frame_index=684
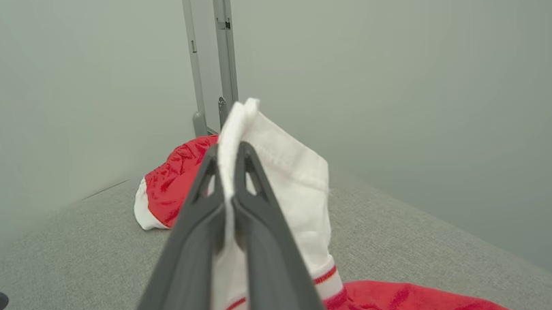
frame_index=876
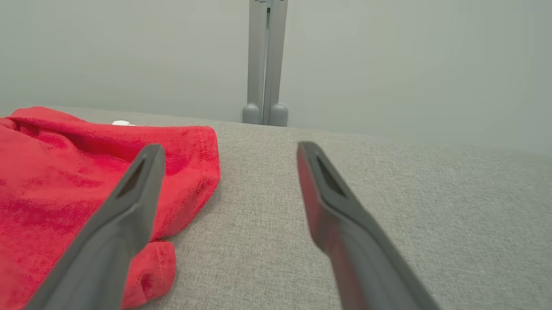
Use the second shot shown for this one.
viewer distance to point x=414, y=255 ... 0.283 m
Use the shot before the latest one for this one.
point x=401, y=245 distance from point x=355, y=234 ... 0.042 m
